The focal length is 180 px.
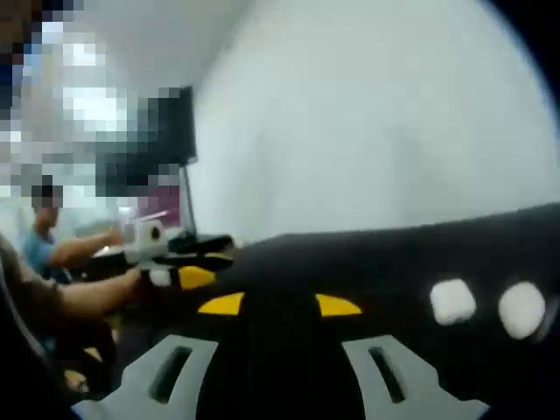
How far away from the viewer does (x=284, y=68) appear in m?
0.696

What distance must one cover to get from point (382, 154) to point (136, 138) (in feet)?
3.194

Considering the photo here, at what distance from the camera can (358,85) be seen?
1.575ft

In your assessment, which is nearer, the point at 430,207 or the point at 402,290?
the point at 402,290

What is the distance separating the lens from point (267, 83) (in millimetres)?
804

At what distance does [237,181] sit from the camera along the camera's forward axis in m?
1.165

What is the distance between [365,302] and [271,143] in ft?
2.716

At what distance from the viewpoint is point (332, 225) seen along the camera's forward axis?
2.274ft

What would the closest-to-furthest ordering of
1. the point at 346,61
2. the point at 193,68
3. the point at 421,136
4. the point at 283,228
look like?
the point at 421,136
the point at 346,61
the point at 283,228
the point at 193,68

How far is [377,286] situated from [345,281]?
0.056 meters

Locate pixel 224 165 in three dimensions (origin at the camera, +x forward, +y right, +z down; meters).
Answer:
(1.272, -0.405, -0.325)

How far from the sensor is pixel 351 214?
0.624 meters

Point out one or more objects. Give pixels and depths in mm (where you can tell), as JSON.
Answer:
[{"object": "person", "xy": [39, 249]}, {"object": "plain white wall", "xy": [376, 113], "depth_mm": 467}, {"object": "stand", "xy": [187, 201], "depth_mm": 2134}]

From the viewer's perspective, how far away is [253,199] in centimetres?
106.3

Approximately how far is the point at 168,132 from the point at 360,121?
72.2cm

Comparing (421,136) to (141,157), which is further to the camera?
(141,157)

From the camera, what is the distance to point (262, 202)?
1.007 metres

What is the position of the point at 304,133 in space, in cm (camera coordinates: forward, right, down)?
(70.9, 9.7, -31.7)
